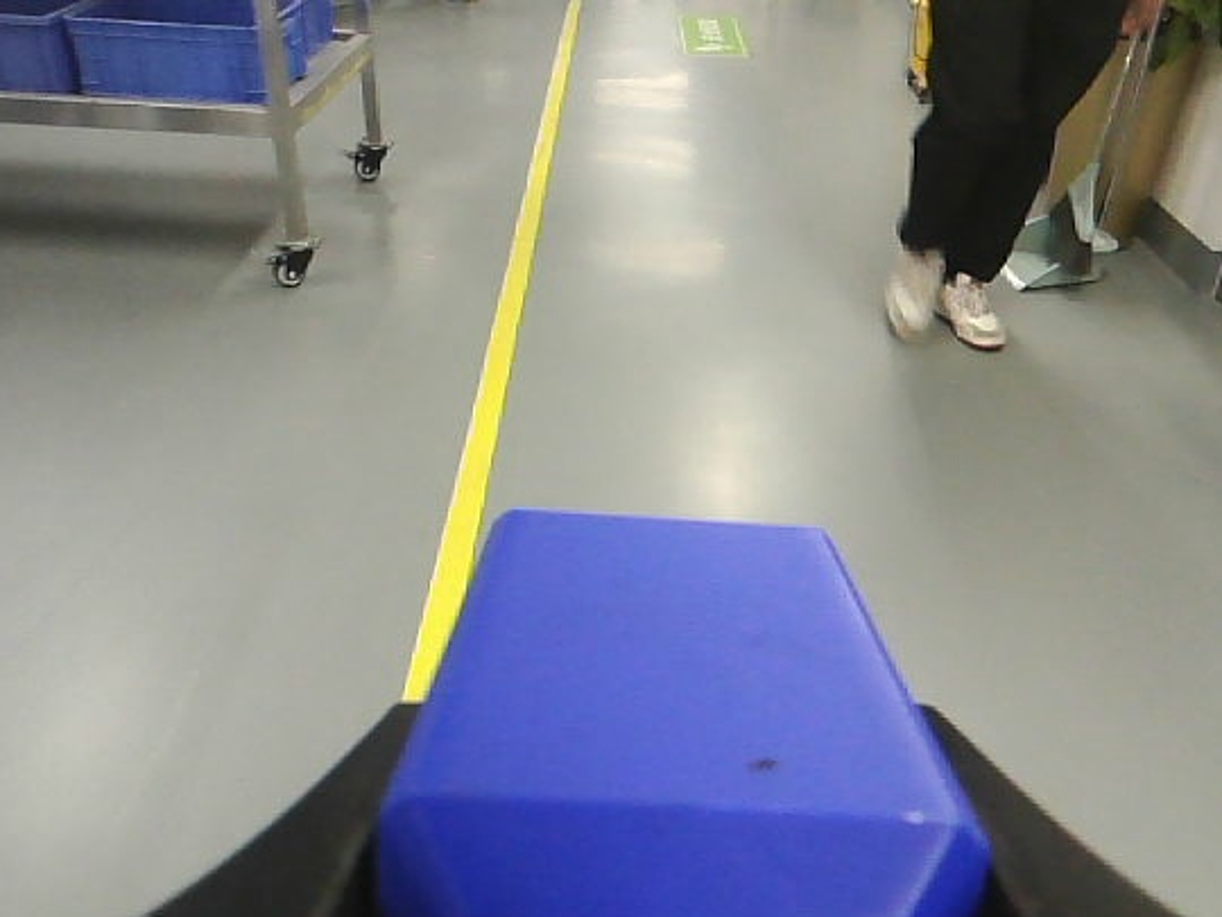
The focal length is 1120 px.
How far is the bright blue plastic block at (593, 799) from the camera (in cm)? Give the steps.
Actual size ≈ 4.6 cm
Endpoints: (388, 799), (962, 799)
Size in the image = 962 - 388 = 574 px
Depth = focal length * actual size / size in the image = 1120 * 4.6 / 574 = 9.0 cm
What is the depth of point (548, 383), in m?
2.25
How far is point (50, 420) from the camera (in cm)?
203.9
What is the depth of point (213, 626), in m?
1.61
